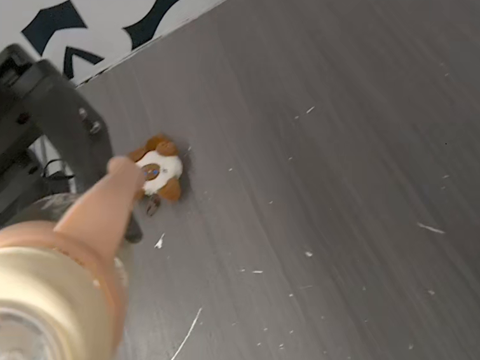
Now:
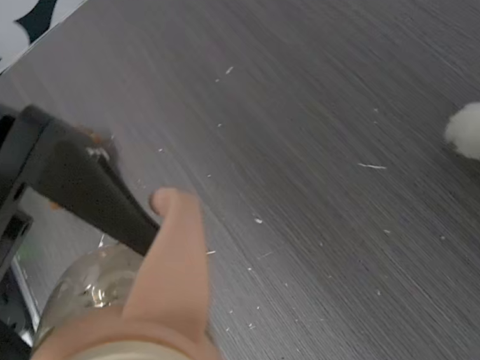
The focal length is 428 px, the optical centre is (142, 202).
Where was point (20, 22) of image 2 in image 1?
[127, 30]
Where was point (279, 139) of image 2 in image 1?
[344, 183]
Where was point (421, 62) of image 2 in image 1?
out of view
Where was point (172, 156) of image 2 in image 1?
[240, 177]
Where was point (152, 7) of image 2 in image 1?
[249, 37]
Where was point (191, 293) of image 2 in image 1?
moved
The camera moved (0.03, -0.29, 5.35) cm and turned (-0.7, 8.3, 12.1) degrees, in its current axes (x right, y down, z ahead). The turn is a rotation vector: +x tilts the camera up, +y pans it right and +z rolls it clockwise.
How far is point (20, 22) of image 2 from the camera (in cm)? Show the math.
Same point in image 1: (127, 30)
Lens distortion: small, but non-square pixels can throw off triangulation
Depth ≈ 67.0 cm
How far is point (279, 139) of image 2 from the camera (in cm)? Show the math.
Same point in image 1: (344, 183)
Lens distortion: small
Corrected for the turn = (344, 183) rotated by (0.7, -8.3, -12.1) degrees = (265, 146)
Parallax in x = 265 - 279 = -14 px
Pixels from centre = 265 - 142 = 123 px
Depth = (focal length × move right - pixels from centre × move ahead) / parallax = (428 × 0.03 - 123 × 5.35) / (-14) = (12.84 - 658.05) / (-14) = -645.21 / (-14) = 46.1 cm
